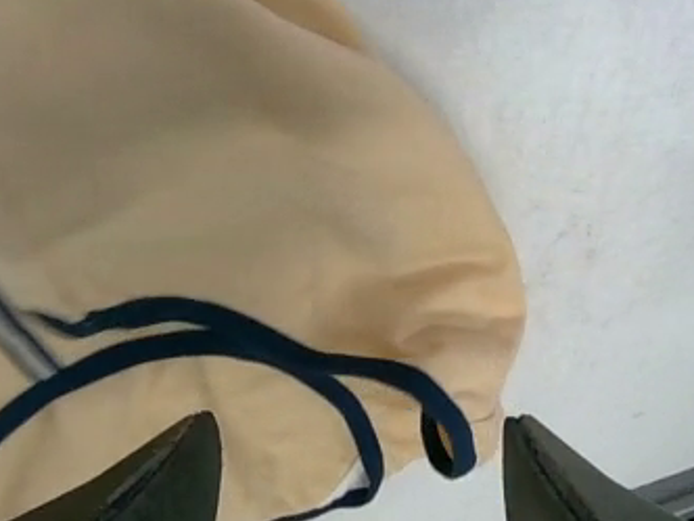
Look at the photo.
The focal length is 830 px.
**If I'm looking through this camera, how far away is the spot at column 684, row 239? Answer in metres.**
0.324 metres.

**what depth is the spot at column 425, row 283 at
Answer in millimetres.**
The depth is 259 millimetres.

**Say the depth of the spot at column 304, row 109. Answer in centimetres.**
Its depth is about 22.3 centimetres.

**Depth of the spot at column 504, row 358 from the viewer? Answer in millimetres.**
About 284 millimetres from the camera.

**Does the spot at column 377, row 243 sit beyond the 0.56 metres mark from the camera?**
no

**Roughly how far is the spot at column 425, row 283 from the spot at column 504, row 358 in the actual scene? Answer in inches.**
roughly 1.9 inches

